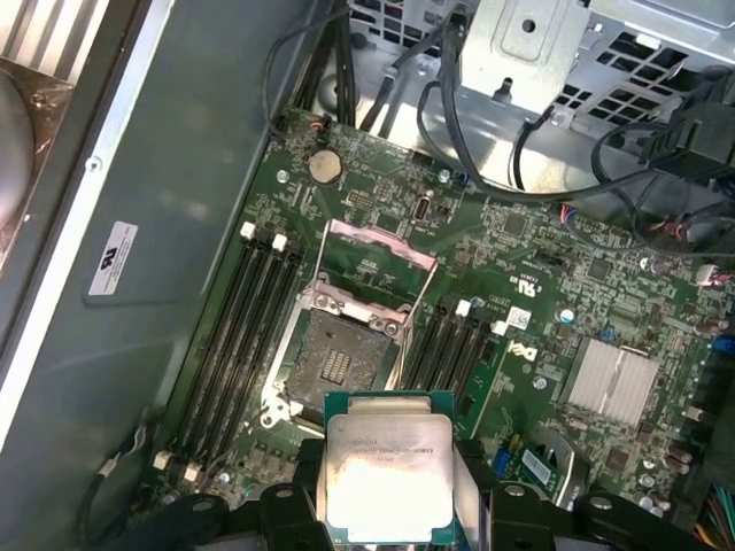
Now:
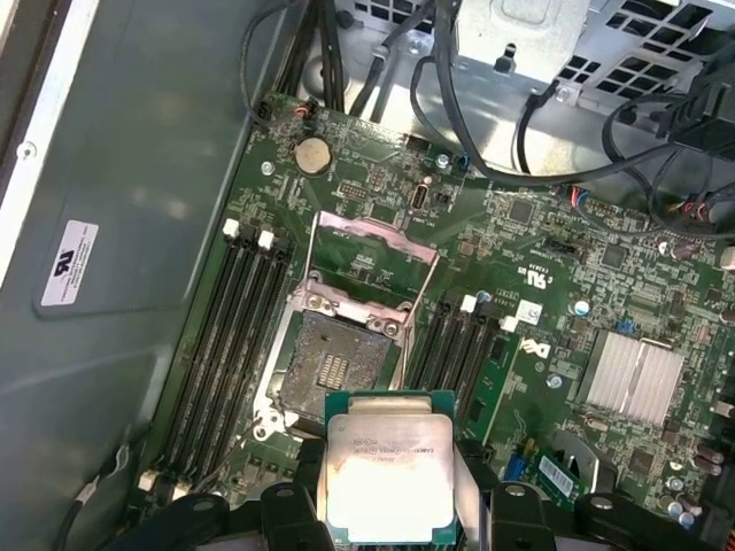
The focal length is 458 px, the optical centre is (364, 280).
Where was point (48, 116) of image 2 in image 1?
[113, 135]
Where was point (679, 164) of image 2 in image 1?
[661, 187]
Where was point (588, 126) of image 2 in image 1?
[579, 149]
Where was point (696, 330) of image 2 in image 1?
[672, 340]
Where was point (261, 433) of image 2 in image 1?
[267, 420]
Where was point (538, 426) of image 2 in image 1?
[523, 423]
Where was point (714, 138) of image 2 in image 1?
[688, 167]
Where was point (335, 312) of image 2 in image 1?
[340, 311]
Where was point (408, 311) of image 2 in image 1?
[407, 313]
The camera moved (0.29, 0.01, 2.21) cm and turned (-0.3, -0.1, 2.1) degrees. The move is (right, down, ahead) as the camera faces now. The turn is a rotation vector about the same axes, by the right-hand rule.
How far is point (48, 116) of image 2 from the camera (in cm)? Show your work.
In image 1: (113, 135)
Lens distortion: small
With the camera's turn undone = (113, 135) rotated by (0.3, 0.1, -2.1) degrees = (108, 142)
Parallax in x = 108 - 48 = 60 px
Pixels from centre = 108 - 364 = -256 px
Depth = (focal length × move right - pixels from centre × move ahead) / parallax = (458 × 0.29 - (-256) × 2.21) / 60 = (132.82 - (-565.76)) / 60 = 698.58 / 60 = 11.6 cm
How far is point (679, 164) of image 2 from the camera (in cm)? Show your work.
In image 1: (661, 187)
Lens distortion: small
With the camera's turn undone = (661, 187) rotated by (0.3, 0.1, -2.1) degrees = (659, 174)
Parallax in x = 659 - 679 = -20 px
Pixels from centre = 659 - 364 = 295 px
Depth = (focal length × move right - pixels from centre × move ahead) / parallax = (458 × 0.29 - 295 × 2.21) / (-20) = (132.82 - 651.95) / (-20) = -519.13 / (-20) = 26.0 cm
